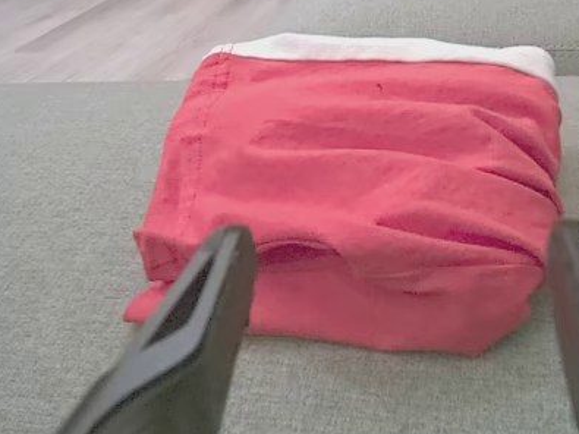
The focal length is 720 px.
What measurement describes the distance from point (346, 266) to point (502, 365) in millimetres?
60

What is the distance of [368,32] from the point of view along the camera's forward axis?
66.0 centimetres

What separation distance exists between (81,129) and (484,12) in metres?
0.389

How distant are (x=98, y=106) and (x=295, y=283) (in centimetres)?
27.1

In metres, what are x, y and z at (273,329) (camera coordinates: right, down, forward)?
(-0.005, 0.038, 0.252)

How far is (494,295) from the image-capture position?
0.221 metres

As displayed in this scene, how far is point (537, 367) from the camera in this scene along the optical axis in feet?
0.738

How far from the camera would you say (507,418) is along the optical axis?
0.213 m

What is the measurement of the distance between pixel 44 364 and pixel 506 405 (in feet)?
0.517

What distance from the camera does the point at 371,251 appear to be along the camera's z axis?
0.224 m

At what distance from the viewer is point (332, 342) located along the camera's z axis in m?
0.246

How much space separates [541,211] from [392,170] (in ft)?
0.178

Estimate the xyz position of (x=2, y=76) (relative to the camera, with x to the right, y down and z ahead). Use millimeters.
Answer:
(-664, -330, 1777)

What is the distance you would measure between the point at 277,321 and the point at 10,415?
0.295ft

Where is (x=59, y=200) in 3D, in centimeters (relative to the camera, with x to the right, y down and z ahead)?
(-10.7, -0.8, 35.9)

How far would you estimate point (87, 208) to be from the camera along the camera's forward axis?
34.7cm

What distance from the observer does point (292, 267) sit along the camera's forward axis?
0.249 m

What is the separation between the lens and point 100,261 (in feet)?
1.015
